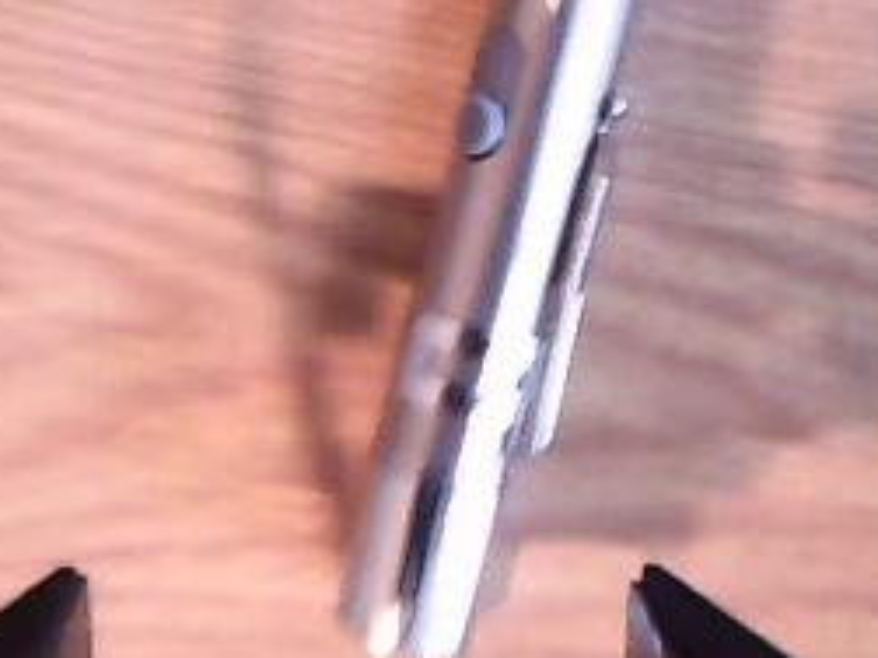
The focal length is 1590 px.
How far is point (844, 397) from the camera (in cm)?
18.7
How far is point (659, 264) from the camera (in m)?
0.190
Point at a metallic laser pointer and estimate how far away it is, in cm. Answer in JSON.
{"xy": [487, 348], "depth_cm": 18.0}
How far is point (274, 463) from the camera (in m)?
0.202
